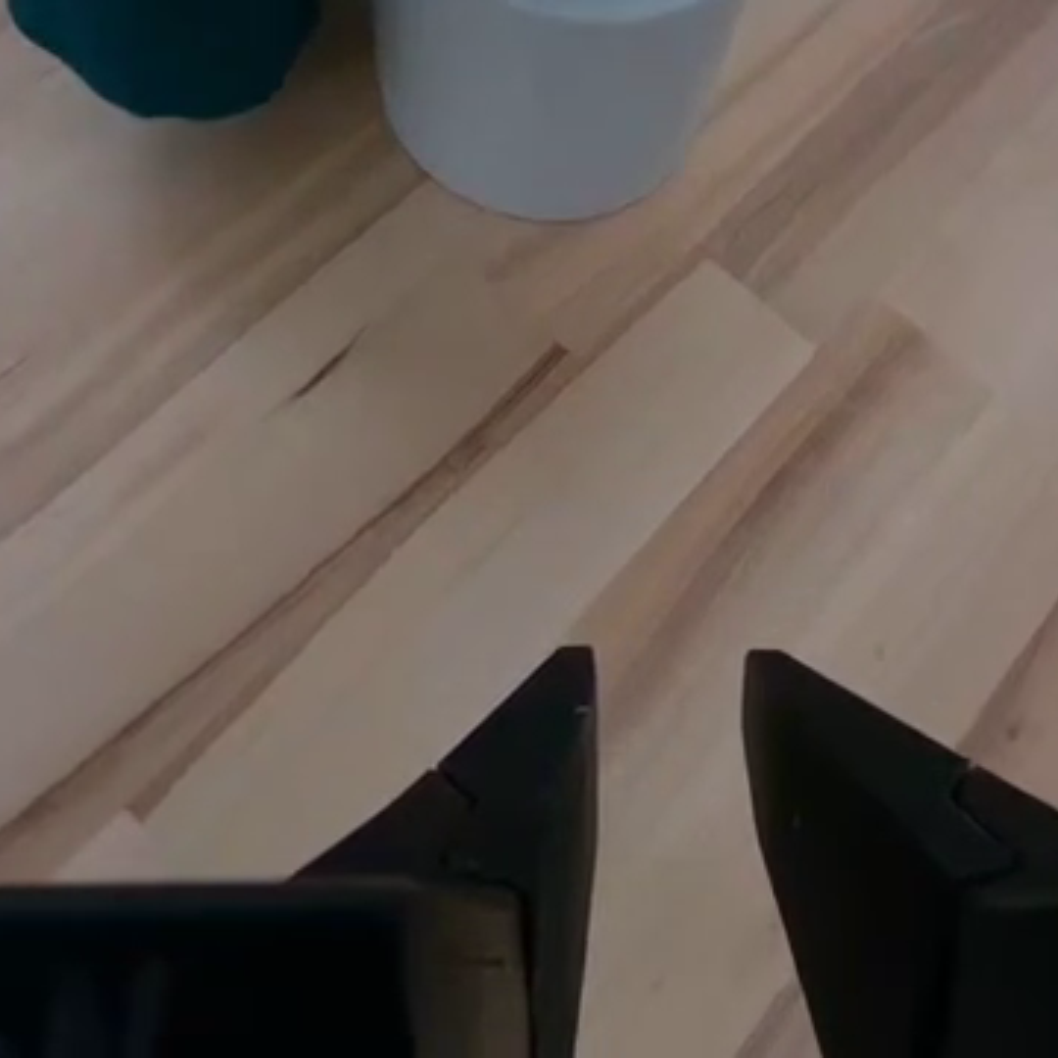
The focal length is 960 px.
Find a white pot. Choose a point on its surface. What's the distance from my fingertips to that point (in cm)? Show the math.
Where the fingertips would meet: pixel (673, 706), depth ≈ 11.0 cm
White pot: pixel (542, 89), depth ≈ 21.7 cm
Forward = object depth − fingertip depth = 21.7 − 11.0 = 10.7 cm
Right of the fingertips ≈ -2.0 cm
Down from the fingertips ≈ -12.2 cm
Straight-line distance = √(forward² + right² + down²) = √(10.7² + (-2.0)² + (-12.2)²) = 16.4 cm
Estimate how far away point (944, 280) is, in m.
0.28
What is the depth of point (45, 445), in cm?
23.1
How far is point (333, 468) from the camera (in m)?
0.24
